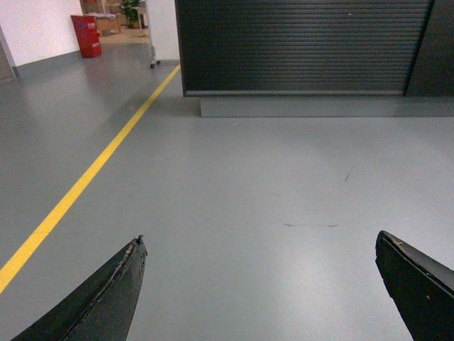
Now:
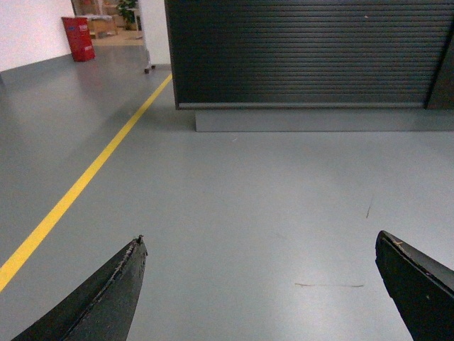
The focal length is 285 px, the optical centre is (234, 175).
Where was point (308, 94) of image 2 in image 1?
[301, 83]
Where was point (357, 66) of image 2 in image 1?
[343, 57]
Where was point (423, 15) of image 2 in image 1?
[400, 13]
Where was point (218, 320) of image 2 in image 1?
[224, 249]
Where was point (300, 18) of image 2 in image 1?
[293, 15]
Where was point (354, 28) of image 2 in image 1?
[340, 24]
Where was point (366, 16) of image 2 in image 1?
[349, 14]
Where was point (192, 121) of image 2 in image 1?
[197, 107]
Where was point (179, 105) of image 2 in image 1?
[186, 92]
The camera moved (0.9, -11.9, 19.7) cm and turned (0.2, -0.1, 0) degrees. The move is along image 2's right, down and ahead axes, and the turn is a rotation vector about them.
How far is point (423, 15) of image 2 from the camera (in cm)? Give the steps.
Match in image 1: (400, 13)
Lens distortion: small
With the camera's turn undone = (400, 13) rotated by (-0.2, 0.1, 0) degrees = (400, 14)
Disparity in x = 400 - 423 = -23 px
Pixels from centre = 400 - 234 = 166 px
Depth = (focal length * move right - pixels from centre * move ahead) / disparity = (285 * 0.9 - 166 * 19.7) / (-23) = (256.5 - 3270.2) / (-23) = -3013.7 / (-23) = 131.0 cm
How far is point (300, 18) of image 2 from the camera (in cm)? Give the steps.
Match in image 1: (293, 15)
Lens distortion: small
With the camera's turn undone = (293, 15) rotated by (-0.2, 0.1, 0) degrees = (293, 16)
Disparity in x = 293 - 300 = -7 px, too small to triangulate
Depth by eye ≈ 131.8 cm
